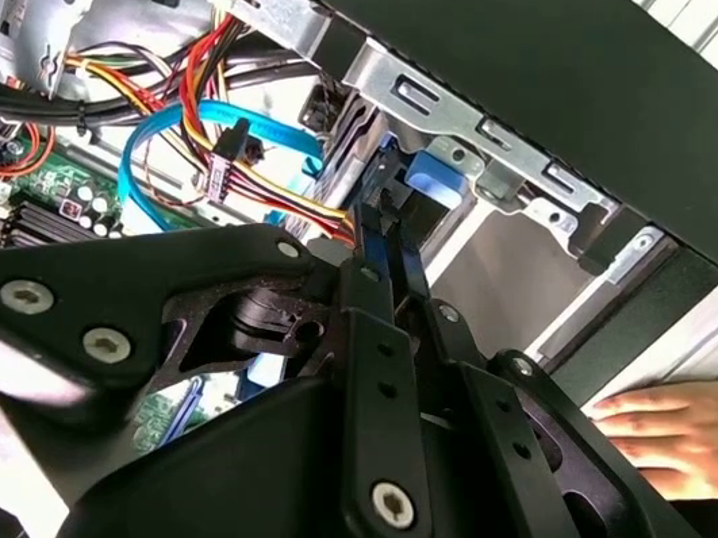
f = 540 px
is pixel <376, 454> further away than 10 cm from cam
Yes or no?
no
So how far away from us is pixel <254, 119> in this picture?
about 18.8 cm
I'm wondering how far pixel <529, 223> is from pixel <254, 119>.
about 13.6 cm
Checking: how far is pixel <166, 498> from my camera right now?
about 5.9 cm
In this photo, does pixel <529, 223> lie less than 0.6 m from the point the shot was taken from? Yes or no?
yes
